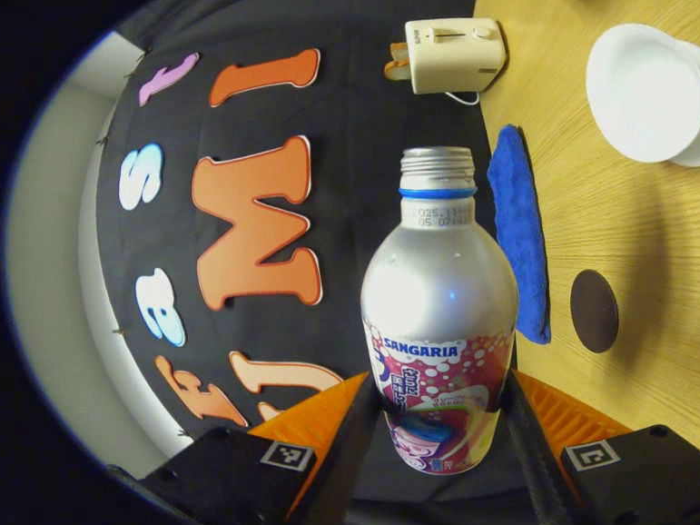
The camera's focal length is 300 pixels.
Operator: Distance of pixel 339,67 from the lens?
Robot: Depth: 22.3 inches.
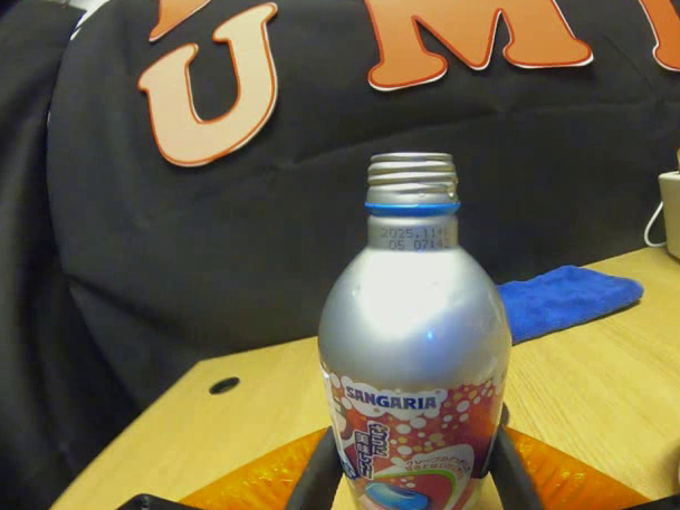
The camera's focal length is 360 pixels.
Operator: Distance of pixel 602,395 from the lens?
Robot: Depth: 8.8 inches.
